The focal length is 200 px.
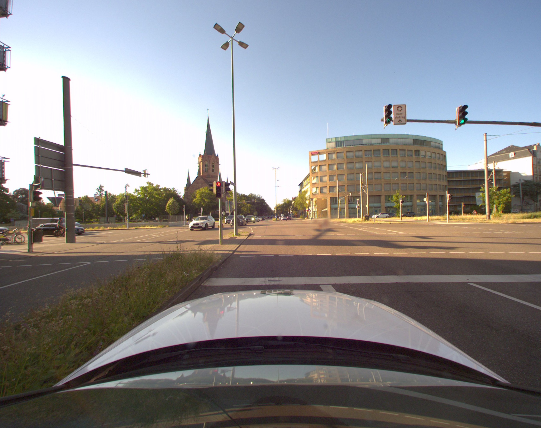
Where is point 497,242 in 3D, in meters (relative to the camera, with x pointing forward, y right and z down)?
(9.48, 10.45, 1.37)

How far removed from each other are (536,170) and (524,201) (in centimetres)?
1180

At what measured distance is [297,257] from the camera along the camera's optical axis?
7.01 meters

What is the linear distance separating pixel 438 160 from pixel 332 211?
130ft

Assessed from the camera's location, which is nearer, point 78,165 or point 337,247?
point 337,247

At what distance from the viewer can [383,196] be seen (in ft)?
204

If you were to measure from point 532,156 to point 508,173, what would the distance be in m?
7.66

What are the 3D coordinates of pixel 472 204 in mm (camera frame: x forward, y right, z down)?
(76893, 75162, -3175)

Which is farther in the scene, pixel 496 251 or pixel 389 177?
pixel 389 177

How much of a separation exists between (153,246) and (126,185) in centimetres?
6579

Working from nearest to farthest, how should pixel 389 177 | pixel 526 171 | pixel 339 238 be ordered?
pixel 339 238
pixel 389 177
pixel 526 171

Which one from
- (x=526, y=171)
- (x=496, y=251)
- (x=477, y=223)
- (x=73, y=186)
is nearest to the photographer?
(x=496, y=251)

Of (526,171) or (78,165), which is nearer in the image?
(78,165)

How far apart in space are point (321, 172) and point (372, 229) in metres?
51.9

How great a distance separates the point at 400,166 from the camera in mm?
62681

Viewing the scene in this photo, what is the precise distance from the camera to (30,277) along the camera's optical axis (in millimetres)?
5820

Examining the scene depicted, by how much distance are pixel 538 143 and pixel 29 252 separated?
132 metres

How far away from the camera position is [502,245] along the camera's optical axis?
28.7ft

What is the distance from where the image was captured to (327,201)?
65.0 metres

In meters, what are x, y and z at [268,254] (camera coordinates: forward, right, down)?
(7.52, -0.23, 1.53)

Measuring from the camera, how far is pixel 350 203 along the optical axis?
63.9m

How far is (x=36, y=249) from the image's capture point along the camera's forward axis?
11257 millimetres

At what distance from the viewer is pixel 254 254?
759 cm
